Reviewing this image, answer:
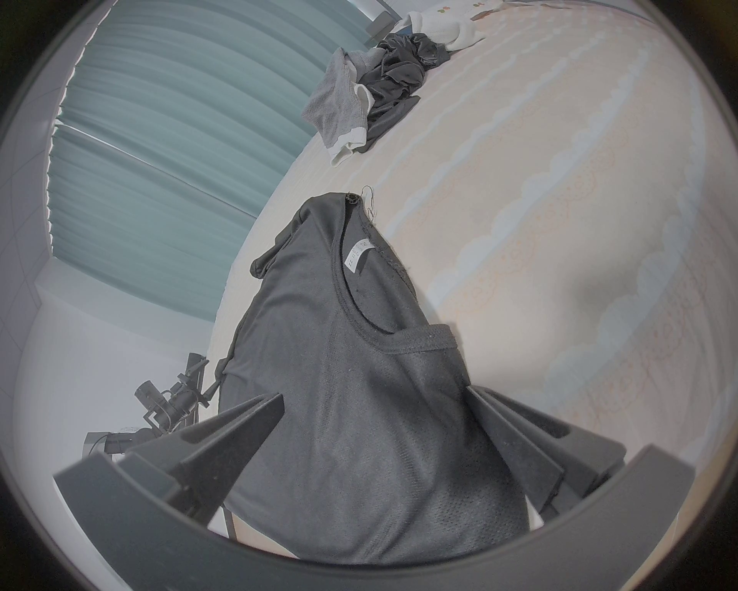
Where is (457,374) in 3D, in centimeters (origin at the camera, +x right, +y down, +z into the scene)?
(4.3, 3.8, 8.8)

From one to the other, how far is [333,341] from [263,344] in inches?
6.94

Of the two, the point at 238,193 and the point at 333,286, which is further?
the point at 238,193

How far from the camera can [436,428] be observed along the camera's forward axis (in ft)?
0.262

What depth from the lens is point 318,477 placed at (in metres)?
0.119

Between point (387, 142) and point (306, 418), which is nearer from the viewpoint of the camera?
point (306, 418)

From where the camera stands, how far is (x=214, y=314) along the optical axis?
84.07 inches

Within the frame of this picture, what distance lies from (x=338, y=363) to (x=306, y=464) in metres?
0.096

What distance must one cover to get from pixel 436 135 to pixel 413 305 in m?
0.181

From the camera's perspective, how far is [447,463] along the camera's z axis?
2.64 inches

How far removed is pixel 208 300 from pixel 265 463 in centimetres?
249.7

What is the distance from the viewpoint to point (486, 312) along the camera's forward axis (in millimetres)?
90

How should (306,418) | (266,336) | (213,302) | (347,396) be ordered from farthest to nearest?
(213,302) > (266,336) > (306,418) > (347,396)

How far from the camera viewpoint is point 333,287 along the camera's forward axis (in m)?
0.183

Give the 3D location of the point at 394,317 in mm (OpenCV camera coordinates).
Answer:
(17, 13, 121)

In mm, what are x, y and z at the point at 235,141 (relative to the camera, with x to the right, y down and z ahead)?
(-934, -1080, 1021)

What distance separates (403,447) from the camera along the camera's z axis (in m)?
0.087

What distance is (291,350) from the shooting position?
0.668 ft

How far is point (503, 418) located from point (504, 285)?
6.1 centimetres

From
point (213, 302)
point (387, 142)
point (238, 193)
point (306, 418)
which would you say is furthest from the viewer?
point (213, 302)

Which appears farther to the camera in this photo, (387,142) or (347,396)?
(387,142)

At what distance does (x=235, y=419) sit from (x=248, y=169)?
1720mm

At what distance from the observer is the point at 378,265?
14.8 centimetres
